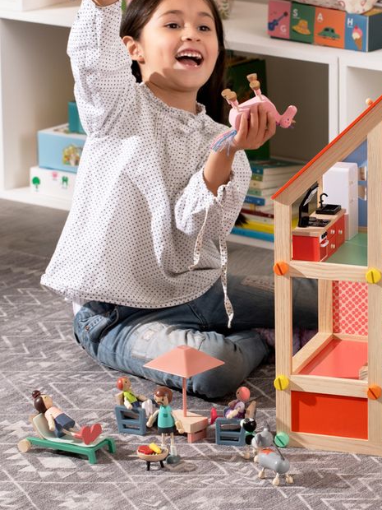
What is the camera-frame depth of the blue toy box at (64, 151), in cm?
433.4
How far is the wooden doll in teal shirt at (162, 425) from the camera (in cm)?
313.9
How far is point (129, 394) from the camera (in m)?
3.207
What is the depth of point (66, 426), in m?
3.119
